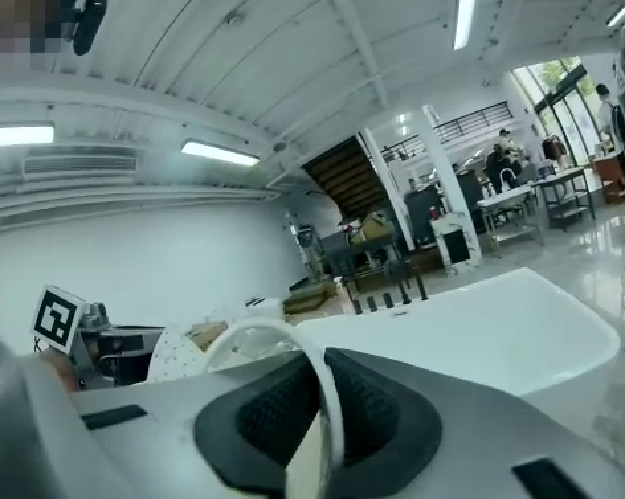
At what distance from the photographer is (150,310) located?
2228 millimetres

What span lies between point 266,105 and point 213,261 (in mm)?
2641

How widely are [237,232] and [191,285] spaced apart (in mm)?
1520

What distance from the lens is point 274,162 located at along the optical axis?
388.9 centimetres

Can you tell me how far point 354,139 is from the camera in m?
3.93

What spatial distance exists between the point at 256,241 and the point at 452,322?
4128 millimetres

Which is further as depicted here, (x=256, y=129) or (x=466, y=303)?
(x=256, y=129)

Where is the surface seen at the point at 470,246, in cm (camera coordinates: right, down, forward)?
(220.5, -3.5, 233.3)

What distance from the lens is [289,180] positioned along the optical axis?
4810 mm

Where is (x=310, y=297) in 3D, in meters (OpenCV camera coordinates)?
(-0.046, 1.020, 4.199)

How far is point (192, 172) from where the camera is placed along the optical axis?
116.26 inches

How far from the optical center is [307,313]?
366.5 cm

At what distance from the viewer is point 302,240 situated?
4701 millimetres

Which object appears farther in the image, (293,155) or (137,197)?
(293,155)

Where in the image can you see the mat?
(306, 471)

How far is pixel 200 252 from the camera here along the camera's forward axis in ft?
10.45

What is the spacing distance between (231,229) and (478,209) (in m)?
4.55

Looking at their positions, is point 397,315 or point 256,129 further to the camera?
point 256,129
